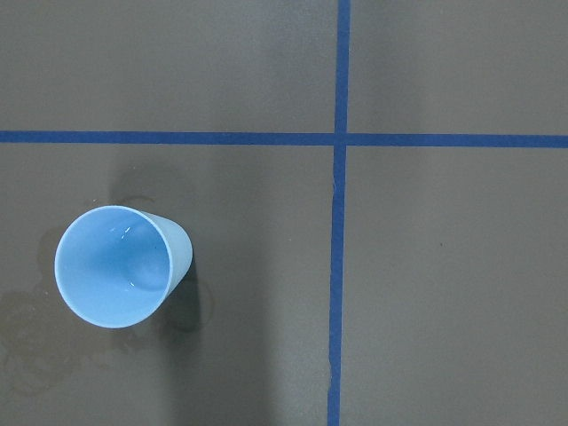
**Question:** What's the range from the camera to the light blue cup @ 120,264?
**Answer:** Estimated at 0.33 m.

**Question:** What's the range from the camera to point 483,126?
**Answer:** Estimated at 0.32 m.

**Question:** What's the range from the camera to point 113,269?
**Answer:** Estimated at 0.32 m.

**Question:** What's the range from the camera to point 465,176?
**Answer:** Estimated at 0.33 m.

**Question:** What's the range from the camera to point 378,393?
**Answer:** Estimated at 0.33 m.

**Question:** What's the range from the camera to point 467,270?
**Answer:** Estimated at 0.33 m.

